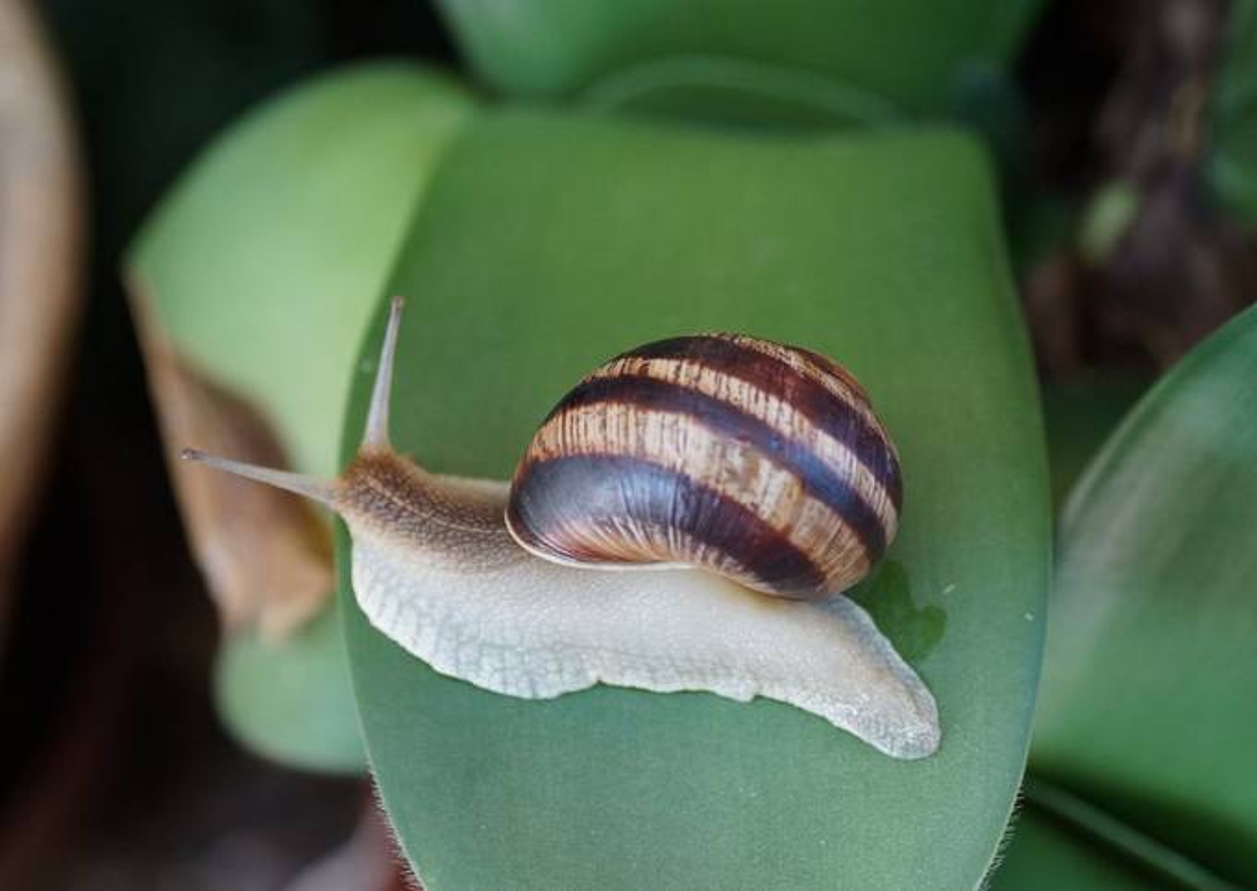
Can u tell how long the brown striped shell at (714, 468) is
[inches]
1.2 in end to end.
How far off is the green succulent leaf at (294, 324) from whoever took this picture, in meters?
It's 0.200 m away.
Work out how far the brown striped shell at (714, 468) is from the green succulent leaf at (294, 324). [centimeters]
About 6.8 cm, straight-line.
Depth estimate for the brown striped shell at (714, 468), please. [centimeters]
That's 15.0 cm.
